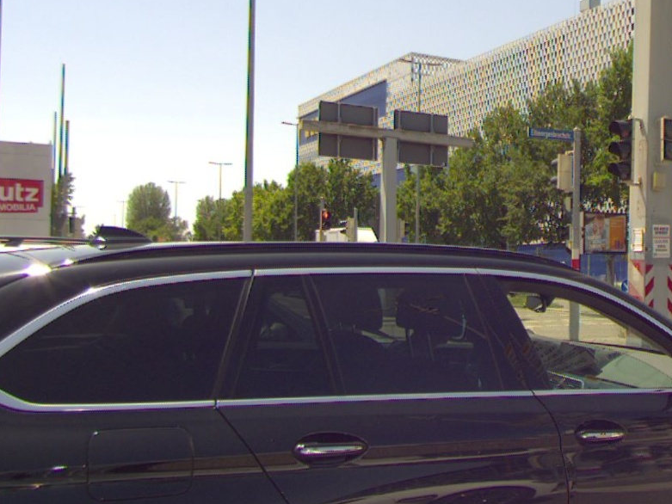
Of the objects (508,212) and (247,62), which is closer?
(247,62)

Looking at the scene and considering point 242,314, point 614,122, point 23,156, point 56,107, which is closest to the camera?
point 242,314

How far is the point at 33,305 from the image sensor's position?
2.29 m

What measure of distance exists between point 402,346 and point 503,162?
7129 cm

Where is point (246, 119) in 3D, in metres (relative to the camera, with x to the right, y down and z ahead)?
(-2.38, -3.47, 23.70)

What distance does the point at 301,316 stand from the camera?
8.68 ft

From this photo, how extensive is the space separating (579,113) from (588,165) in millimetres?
11091

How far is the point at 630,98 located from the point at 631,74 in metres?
0.31

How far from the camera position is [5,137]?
1400 inches

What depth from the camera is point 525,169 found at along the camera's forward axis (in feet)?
233

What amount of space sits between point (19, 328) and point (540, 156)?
247 feet

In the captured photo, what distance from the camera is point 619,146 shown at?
10940mm

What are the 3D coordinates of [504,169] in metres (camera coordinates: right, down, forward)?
(15.17, -7.19, 74.59)

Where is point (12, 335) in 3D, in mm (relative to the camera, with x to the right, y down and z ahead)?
(-848, 215, 2386)

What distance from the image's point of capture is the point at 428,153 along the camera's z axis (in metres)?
29.4

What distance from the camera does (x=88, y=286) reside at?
2406 mm

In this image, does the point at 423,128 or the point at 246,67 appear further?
the point at 423,128

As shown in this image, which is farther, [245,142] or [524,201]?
[524,201]

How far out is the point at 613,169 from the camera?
11.0 m

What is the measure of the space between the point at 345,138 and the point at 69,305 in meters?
26.2

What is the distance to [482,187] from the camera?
7851 cm

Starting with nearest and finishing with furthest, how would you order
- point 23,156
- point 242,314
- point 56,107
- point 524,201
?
point 242,314
point 23,156
point 56,107
point 524,201

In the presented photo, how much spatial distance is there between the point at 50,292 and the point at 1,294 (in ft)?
0.56
